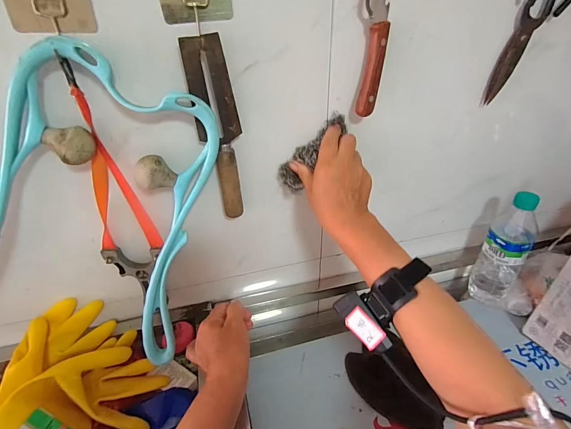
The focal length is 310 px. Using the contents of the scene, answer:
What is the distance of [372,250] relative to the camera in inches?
13.37

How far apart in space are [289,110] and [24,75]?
25.8cm

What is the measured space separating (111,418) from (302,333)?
29.7 centimetres

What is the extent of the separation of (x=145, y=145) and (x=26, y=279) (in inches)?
9.50

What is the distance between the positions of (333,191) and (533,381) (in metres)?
0.430

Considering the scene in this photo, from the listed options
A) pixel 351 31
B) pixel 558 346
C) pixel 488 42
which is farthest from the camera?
pixel 558 346

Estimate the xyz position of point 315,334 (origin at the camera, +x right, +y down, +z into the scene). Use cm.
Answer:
(5.3, 21.1, 54.5)

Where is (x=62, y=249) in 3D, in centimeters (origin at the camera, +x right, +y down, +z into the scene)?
(-29.9, 4.7, 41.4)

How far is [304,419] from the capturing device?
424 mm

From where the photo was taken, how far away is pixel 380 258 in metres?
0.334

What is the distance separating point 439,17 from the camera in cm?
36.9

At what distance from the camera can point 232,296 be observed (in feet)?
1.682

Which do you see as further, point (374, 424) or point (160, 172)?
point (374, 424)

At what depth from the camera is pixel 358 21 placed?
0.349m

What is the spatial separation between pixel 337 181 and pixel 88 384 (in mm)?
412

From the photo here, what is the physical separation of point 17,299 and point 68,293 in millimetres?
55

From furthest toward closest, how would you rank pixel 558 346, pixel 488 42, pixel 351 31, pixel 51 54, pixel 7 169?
1. pixel 558 346
2. pixel 488 42
3. pixel 351 31
4. pixel 7 169
5. pixel 51 54

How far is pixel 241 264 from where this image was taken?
0.474 metres

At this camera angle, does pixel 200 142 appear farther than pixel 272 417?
No

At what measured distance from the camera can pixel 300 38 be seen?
0.341 metres

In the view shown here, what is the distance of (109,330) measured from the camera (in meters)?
0.434

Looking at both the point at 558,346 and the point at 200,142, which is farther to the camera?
the point at 558,346

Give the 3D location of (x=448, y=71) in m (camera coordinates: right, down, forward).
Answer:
(0.216, -0.189, 0.410)
